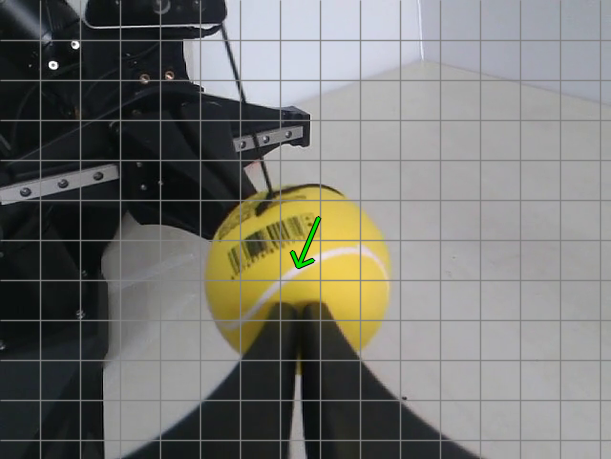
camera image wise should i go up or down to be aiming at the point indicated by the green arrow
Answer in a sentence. That's a move up.
